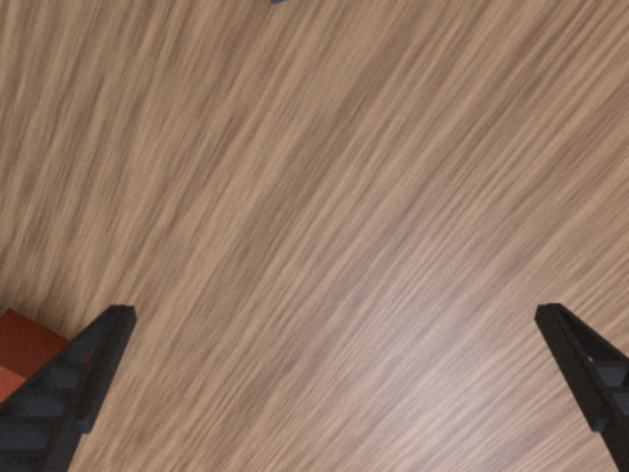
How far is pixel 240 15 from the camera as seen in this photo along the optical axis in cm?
14.7

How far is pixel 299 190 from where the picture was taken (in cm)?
17.6

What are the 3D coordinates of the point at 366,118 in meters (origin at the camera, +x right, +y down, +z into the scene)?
(0.015, -0.035, 0.163)

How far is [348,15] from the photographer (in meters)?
0.15

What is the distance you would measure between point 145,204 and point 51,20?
0.06 metres

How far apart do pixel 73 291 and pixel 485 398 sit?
0.562 feet

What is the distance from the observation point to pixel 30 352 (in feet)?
0.65

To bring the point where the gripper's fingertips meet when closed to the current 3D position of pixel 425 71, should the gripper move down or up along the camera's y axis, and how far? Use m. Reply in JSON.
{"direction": "up", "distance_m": 0.064}

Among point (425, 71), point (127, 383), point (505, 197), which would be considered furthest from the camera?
point (127, 383)

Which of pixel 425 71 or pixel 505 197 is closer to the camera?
pixel 425 71

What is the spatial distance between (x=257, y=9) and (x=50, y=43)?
0.06m

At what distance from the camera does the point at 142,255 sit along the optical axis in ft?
0.62

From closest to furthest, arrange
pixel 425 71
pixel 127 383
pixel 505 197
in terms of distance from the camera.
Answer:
pixel 425 71 → pixel 505 197 → pixel 127 383

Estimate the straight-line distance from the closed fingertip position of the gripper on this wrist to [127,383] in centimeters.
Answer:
14.0

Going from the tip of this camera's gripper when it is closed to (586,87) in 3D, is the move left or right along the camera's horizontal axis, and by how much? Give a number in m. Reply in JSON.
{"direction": "right", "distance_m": 0.074}

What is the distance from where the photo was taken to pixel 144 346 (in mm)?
214

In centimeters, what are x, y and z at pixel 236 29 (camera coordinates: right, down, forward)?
(-2.1, -5.7, 14.9)

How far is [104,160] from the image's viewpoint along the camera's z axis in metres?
0.17

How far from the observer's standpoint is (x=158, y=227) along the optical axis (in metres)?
0.18

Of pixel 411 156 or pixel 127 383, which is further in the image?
pixel 127 383

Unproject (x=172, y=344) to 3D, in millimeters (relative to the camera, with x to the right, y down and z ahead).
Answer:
(-56, 43, 214)

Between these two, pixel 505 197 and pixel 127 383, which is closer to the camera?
pixel 505 197

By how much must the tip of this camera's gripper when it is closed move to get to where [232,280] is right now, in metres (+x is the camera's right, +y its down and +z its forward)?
(-0.034, -0.001, 0.075)

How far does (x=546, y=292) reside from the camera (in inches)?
7.89

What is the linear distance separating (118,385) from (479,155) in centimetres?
16.9

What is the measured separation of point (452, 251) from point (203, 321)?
0.314 feet

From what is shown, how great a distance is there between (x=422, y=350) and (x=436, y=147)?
0.09 meters
